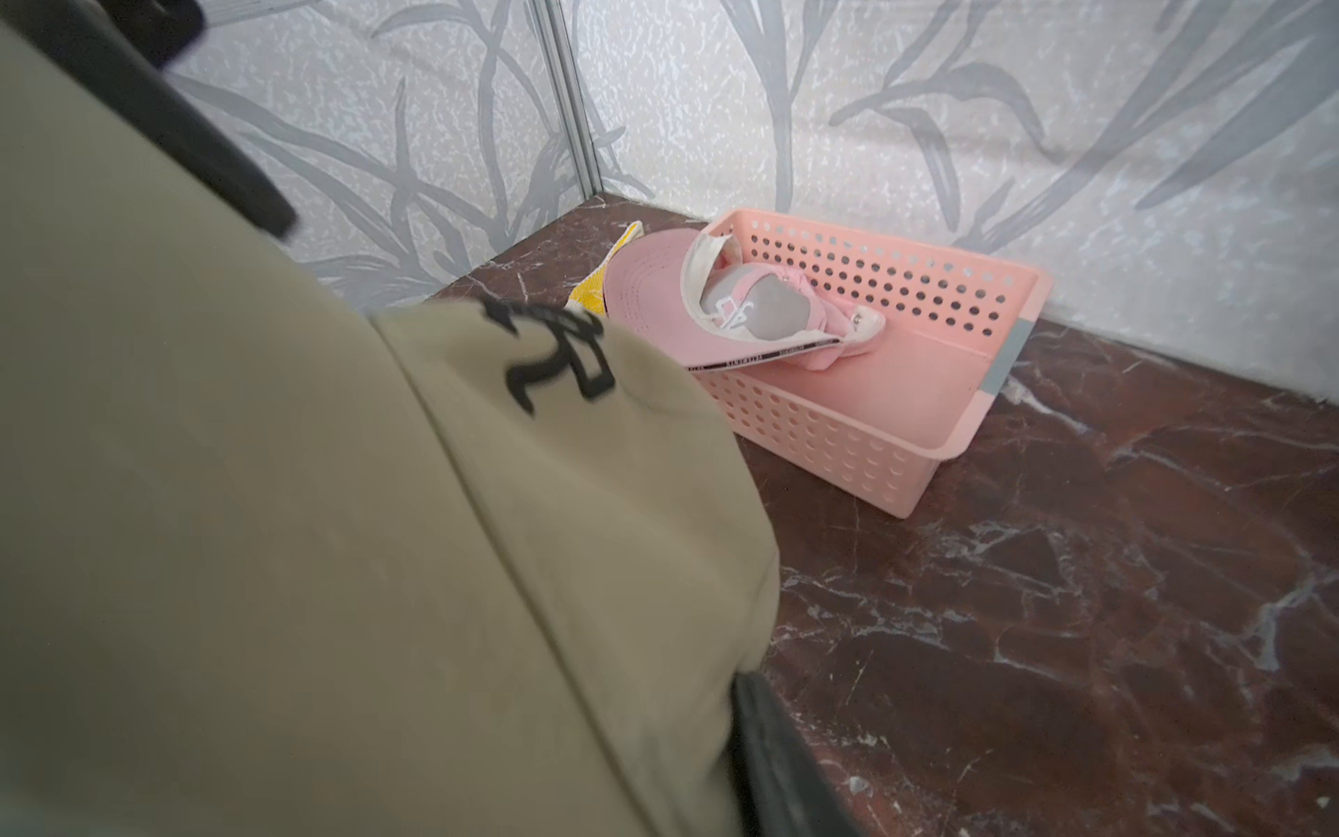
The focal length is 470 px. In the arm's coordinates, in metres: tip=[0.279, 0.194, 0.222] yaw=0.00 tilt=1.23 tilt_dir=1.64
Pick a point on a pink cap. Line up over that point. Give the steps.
Pink cap: at (657, 271)
Spot straight below the gripper: (737, 822)
Error right in the picture ≈ -0.021 m
Error up in the picture ≈ 0.334 m
Picture right, in the arm's axes = (cos(yaw), sin(yaw)) = (cos(0.00), sin(0.00)) = (1.000, 0.000)
Picture up, in the arm's axes = (-sin(yaw), cos(yaw)) = (0.000, 1.000)
Move = error right × picture right + error up × picture up = -0.021 × (1.000, 0.000) + 0.334 × (0.000, 1.000) = (-0.021, 0.334) m
Target = tip + move = (0.279, 0.194) + (-0.021, 0.334) = (0.258, 0.528) m
Length of the move = √((-0.021)² + 0.334²) = 0.335 m
Already lined up (within 0.02 m)? 0.335 ≥ 0.02, so no
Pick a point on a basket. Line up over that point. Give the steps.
Basket: at (783, 402)
Spot straight below the gripper: (737, 822)
Error right in the picture ≈ 0.063 m
Error up in the picture ≈ 0.216 m
Picture right, in the arm's axes = (cos(yaw), sin(yaw)) = (cos(0.00), sin(0.00)) = (1.000, 0.000)
Picture up, in the arm's axes = (-sin(yaw), cos(yaw)) = (0.000, 1.000)
Move = error right × picture right + error up × picture up = 0.063 × (1.000, 0.000) + 0.216 × (0.000, 1.000) = (0.063, 0.216) m
Target = tip + move = (0.279, 0.194) + (0.063, 0.216) = (0.342, 0.410) m
Length of the move = √(0.063² + 0.216²) = 0.225 m
Already lined up (within 0.02 m)? 0.225 ≥ 0.02, so no
